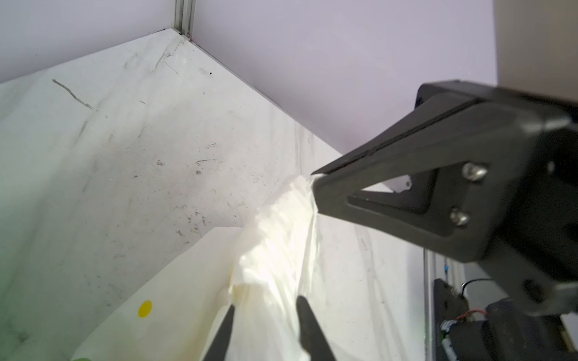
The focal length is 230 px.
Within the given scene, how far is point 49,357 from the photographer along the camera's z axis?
18.7cm

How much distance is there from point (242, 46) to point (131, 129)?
330 mm

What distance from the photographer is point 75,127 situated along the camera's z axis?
29.4 cm

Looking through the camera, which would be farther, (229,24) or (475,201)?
(229,24)

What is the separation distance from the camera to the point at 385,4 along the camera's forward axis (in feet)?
1.337

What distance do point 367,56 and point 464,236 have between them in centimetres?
44.0

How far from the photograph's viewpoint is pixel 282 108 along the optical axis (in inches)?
23.35

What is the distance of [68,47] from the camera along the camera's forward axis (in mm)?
349

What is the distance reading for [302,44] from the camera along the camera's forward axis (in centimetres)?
48.8

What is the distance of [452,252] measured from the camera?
0.114 m

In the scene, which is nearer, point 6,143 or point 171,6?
point 6,143

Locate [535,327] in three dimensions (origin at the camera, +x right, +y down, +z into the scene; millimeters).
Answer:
(287, 161, 293)

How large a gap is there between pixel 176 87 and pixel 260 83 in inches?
8.68

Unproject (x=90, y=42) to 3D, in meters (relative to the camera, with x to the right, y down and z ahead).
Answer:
(-0.350, -0.227, 0.375)

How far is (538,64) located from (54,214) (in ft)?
1.300

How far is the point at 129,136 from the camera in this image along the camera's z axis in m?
0.324

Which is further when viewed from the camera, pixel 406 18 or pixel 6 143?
pixel 406 18
